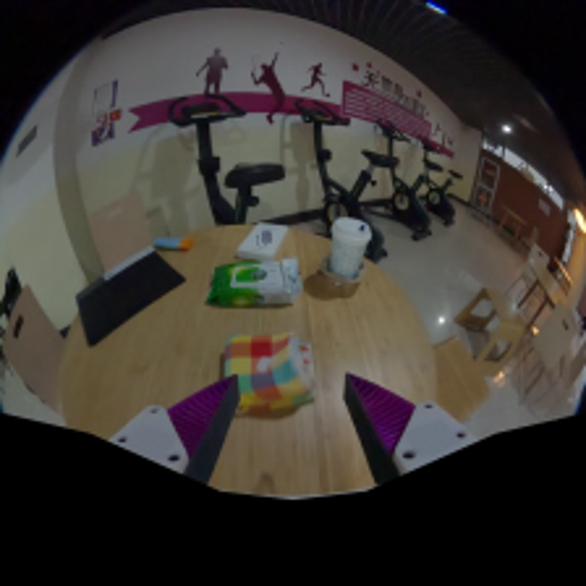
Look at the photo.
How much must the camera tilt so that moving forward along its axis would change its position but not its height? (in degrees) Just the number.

42

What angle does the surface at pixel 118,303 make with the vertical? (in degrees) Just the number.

86

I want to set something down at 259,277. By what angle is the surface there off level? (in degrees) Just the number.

4

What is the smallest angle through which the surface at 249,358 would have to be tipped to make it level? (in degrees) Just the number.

4

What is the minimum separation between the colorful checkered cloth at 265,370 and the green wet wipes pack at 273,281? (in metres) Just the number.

0.116

